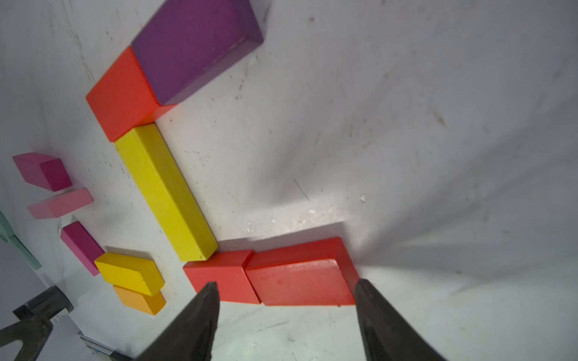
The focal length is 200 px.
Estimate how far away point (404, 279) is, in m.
0.10
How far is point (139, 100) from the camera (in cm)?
10.7
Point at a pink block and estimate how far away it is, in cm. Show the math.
Position in the image: (59, 203)
Edge pixels: (57, 195), (64, 215)
Apparent size = sqrt((64 - 57)^2 + (215 - 195)^2) = 21 px
Actual size ≈ 1.8 cm
Depth = focal length * actual size / apparent size = 200 * 1.8 / 21 = 17.1 cm
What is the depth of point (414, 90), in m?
0.07
